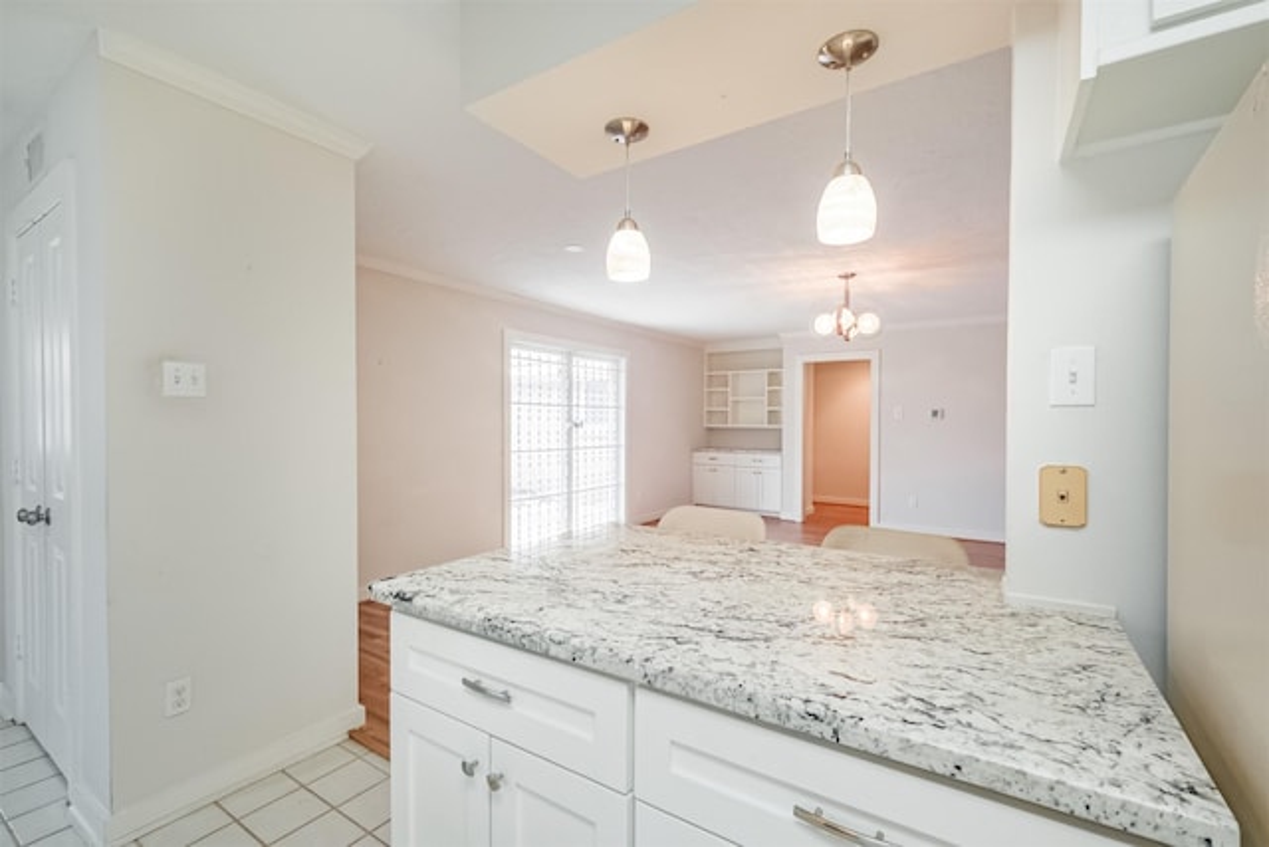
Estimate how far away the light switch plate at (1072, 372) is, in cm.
107.5
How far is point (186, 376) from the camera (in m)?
1.692
